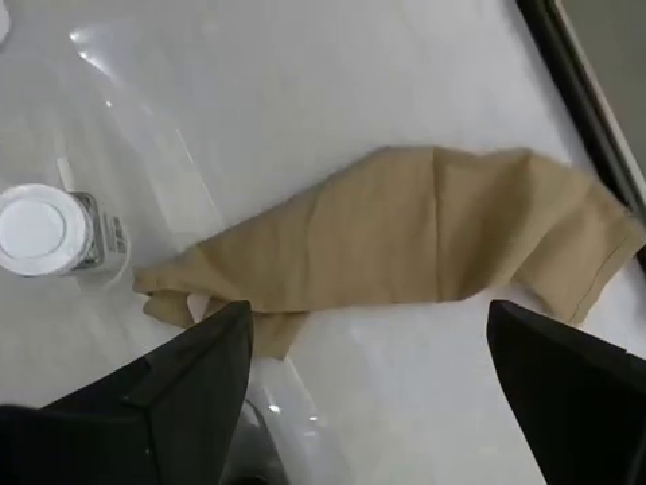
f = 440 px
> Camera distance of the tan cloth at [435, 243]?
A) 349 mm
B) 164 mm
A)
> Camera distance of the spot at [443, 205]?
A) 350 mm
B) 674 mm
A)
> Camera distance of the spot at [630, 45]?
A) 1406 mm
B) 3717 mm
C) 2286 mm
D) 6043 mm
A)
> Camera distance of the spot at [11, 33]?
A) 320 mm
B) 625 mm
A)
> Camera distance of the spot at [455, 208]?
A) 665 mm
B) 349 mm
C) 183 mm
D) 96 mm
B)
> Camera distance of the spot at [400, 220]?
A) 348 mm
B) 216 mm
A)
